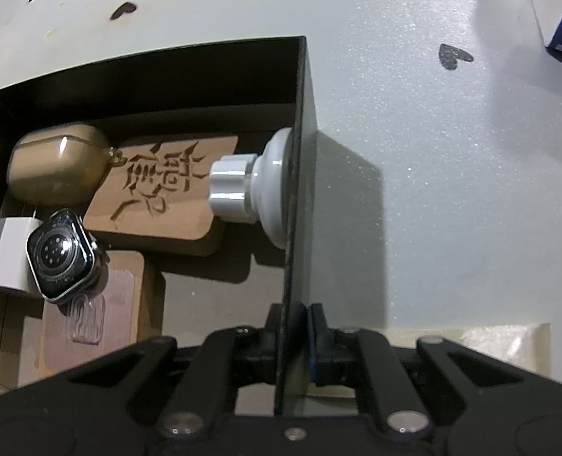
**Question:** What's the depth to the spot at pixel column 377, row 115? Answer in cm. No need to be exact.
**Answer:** 20 cm

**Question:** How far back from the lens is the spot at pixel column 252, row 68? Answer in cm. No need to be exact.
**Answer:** 16 cm

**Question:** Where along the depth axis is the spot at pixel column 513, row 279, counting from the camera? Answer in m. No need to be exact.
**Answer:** 0.16 m

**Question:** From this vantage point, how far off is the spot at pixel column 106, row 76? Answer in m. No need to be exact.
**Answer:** 0.17 m

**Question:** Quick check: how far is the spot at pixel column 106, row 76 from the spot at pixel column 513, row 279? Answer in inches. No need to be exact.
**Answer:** 9 in

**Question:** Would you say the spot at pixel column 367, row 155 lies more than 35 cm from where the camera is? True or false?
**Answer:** false

